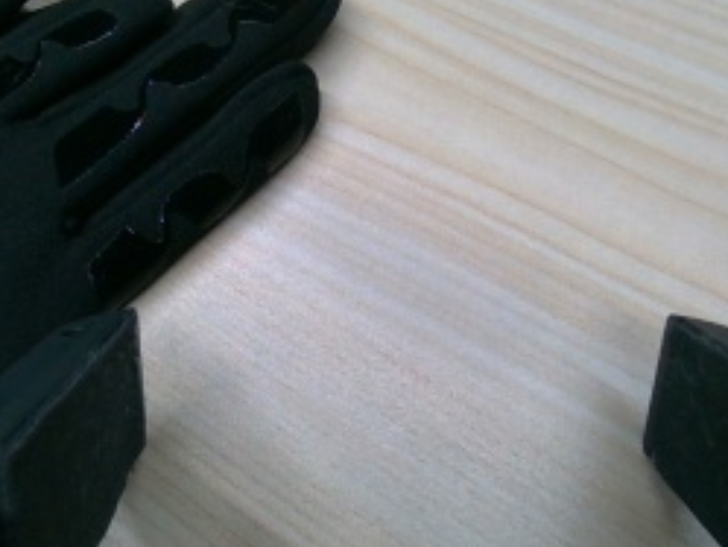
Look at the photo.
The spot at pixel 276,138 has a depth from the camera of 5.0 inches.
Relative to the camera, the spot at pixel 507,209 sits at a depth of 5.0 inches.
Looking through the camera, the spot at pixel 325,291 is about 4.6 inches away.
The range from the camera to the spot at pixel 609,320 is 4.6 inches.
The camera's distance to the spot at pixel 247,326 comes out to 4.4 inches.
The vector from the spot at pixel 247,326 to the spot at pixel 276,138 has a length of 1.5 inches.
